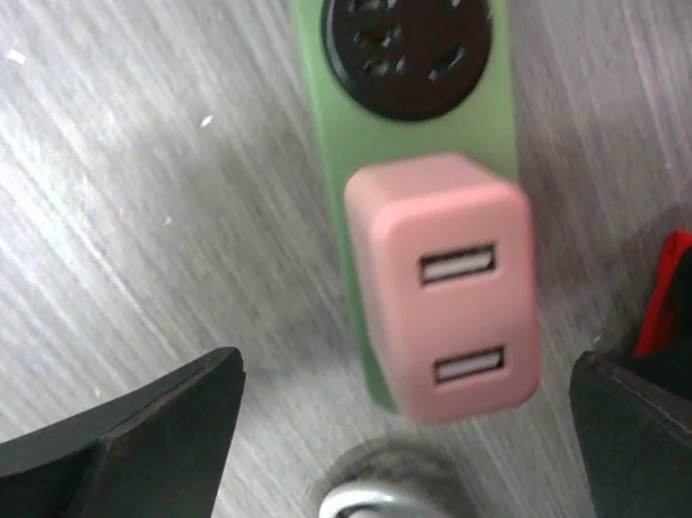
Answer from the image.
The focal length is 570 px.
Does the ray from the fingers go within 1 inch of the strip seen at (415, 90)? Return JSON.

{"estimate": false}

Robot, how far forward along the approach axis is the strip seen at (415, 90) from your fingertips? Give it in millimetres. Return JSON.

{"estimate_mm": 29}

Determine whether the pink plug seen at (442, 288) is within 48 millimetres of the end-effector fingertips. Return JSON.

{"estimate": false}

